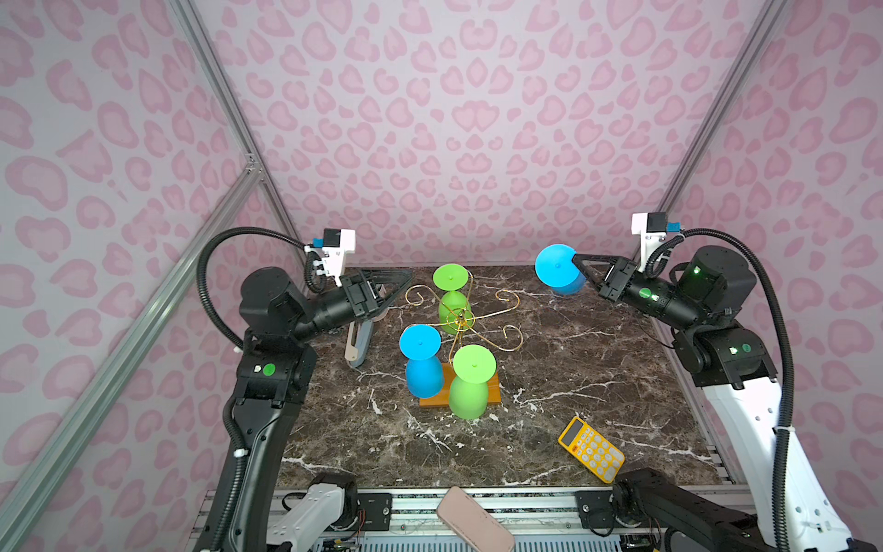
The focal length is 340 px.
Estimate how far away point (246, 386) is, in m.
0.424
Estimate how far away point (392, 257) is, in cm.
124.2
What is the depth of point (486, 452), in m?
0.832
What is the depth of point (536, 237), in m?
1.187
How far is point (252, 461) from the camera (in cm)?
39.2
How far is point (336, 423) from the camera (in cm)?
87.9
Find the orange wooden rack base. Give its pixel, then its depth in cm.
(494, 388), 91.8 cm
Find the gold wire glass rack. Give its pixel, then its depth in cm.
(463, 319), 68.7 cm
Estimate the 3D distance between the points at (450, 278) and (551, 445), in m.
0.485
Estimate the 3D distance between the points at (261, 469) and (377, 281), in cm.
29.3
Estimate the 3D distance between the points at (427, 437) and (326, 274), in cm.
53.3
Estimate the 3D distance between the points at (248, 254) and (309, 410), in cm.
45.1
